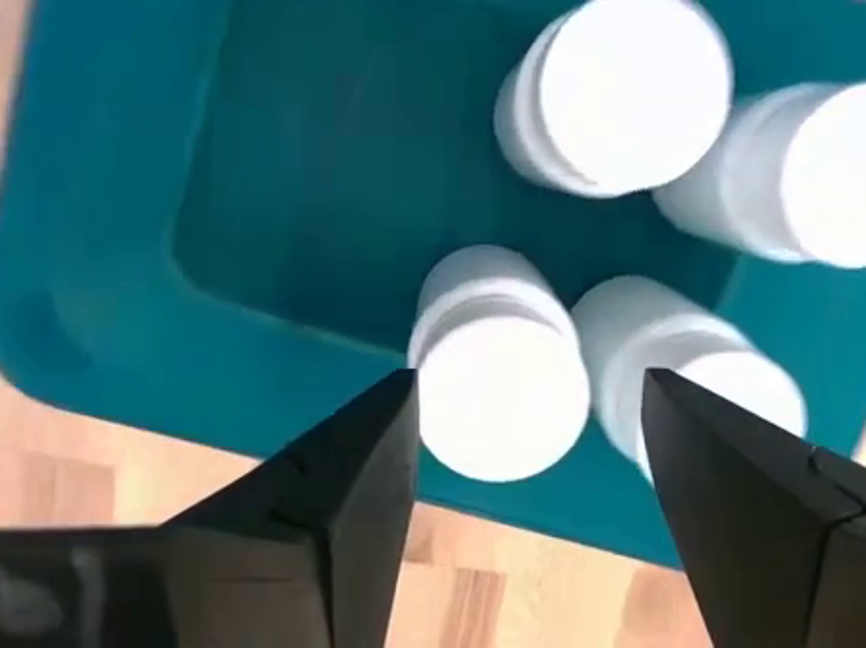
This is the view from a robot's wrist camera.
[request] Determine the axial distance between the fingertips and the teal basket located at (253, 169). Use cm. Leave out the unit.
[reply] 8.5
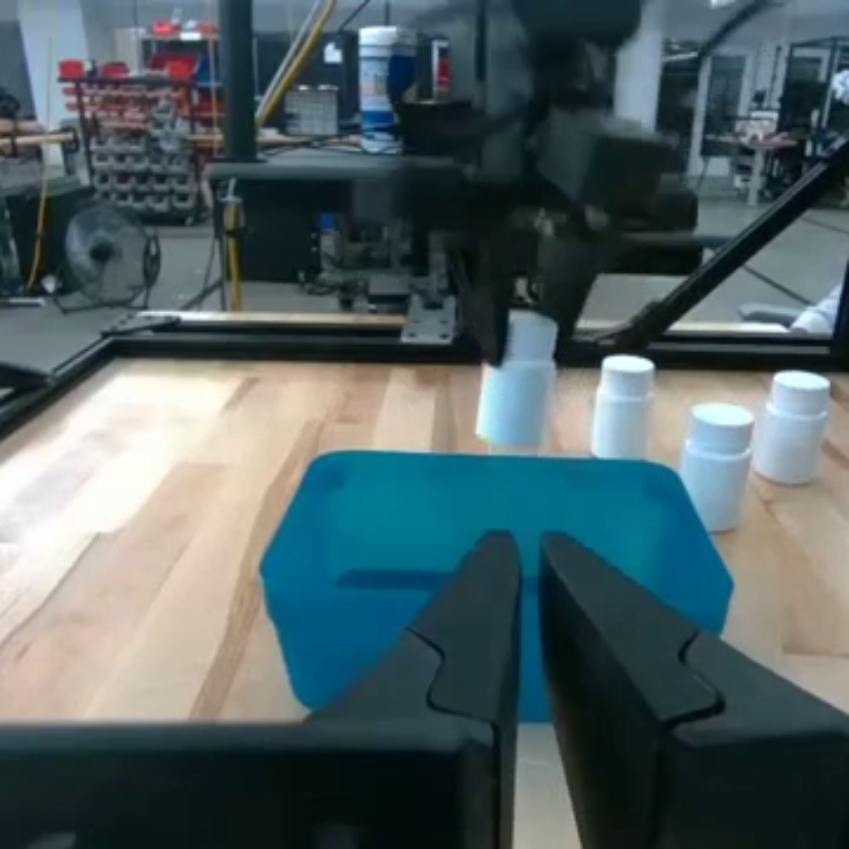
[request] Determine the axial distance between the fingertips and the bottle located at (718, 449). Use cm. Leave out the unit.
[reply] 32.7
